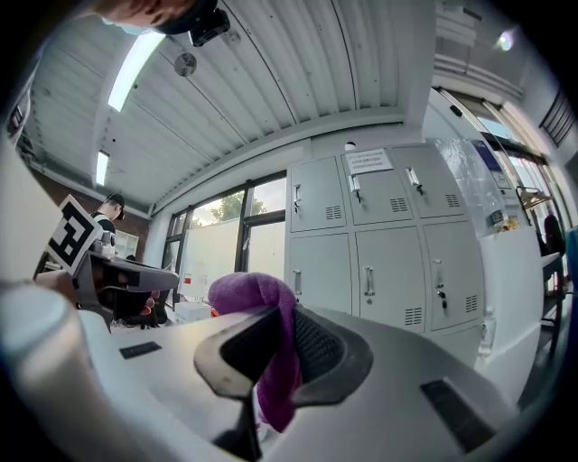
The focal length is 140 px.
Say the depth of the point at (x=202, y=210). Write numbers in words.
Answer: two hundred forty-five centimetres
Of the two, the point at (x=247, y=164) and the point at (x=263, y=291), which one is farther back?
Answer: the point at (x=247, y=164)
Can you tell how far the point at (x=233, y=305) is from the camera? Write numbers in words.
Answer: ten centimetres
